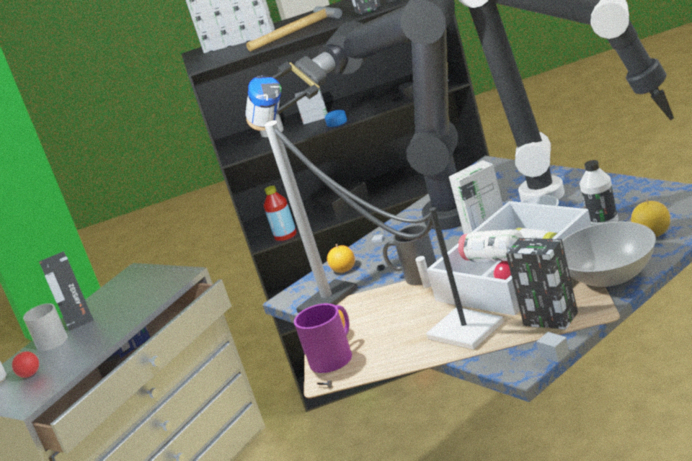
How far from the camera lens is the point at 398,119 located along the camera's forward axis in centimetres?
357.1

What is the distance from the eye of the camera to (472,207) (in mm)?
2533

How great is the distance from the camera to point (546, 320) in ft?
7.179

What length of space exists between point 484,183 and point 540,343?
1.733ft

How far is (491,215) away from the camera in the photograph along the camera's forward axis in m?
2.563

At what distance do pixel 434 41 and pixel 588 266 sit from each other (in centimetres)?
58.0

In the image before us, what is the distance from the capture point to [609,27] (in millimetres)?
2436

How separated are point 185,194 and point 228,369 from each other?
2.283 metres

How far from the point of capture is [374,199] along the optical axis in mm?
3474

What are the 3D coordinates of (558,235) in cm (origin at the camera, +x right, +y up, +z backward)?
(42.7, -0.9, -235.3)

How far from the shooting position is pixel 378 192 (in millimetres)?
3508

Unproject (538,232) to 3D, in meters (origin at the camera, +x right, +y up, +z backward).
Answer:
(0.396, -0.004, -2.402)

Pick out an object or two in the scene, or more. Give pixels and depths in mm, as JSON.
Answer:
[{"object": "bowl", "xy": [608, 252], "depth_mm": 2356}, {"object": "bottle", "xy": [597, 194], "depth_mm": 2458}]

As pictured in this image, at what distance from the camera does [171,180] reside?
18.230 feet

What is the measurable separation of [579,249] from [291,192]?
599mm

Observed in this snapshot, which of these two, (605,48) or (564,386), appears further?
(605,48)
